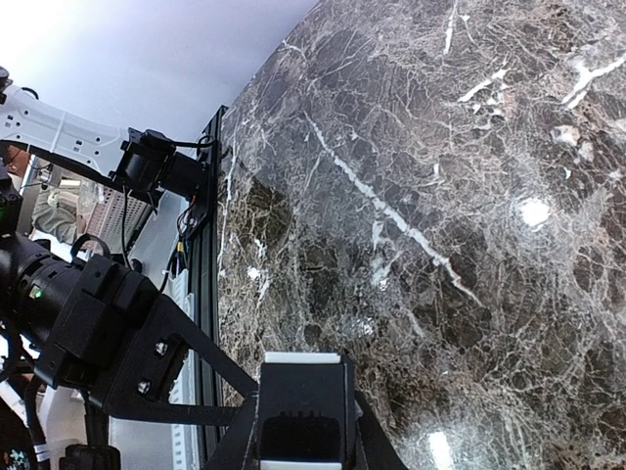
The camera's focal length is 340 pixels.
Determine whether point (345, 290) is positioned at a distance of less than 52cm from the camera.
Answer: yes
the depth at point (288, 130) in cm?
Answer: In this image, the depth of point (288, 130) is roughly 36.6cm.
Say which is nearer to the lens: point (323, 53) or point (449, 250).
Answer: Of point (449, 250) and point (323, 53), the one nearer the lens is point (449, 250).
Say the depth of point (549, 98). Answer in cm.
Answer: The range from the camera to point (549, 98) is 14.1cm.
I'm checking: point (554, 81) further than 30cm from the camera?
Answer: no
